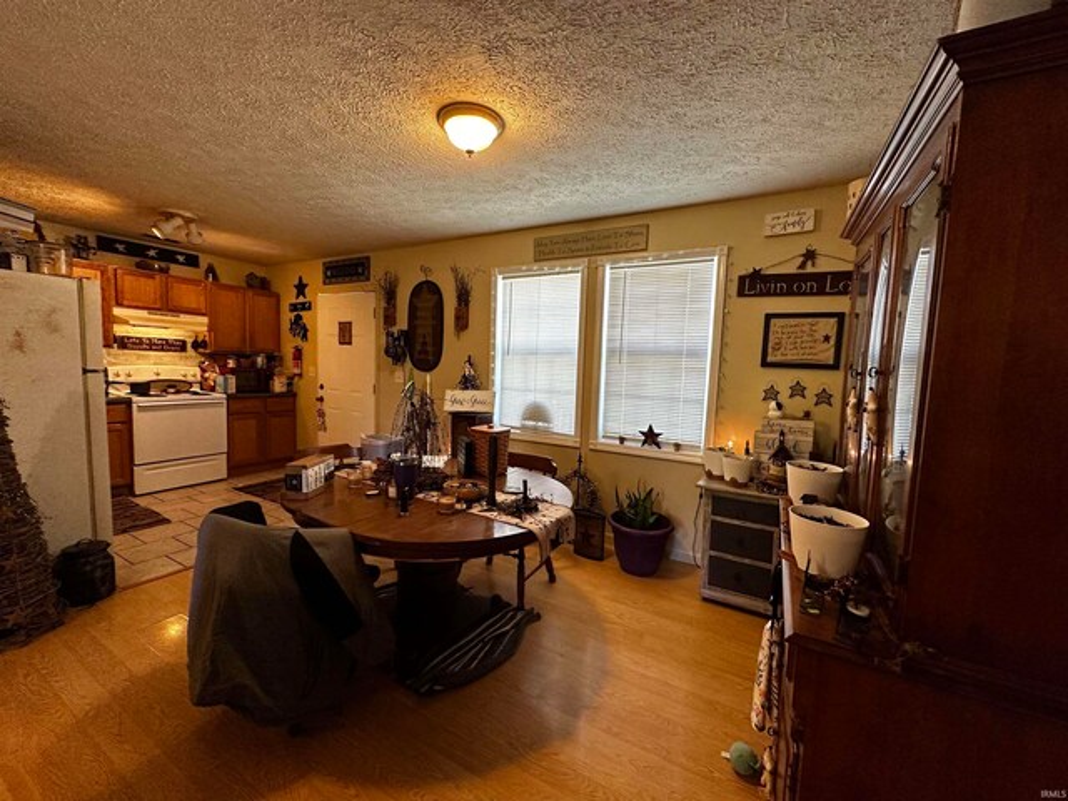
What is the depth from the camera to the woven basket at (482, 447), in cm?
238.7
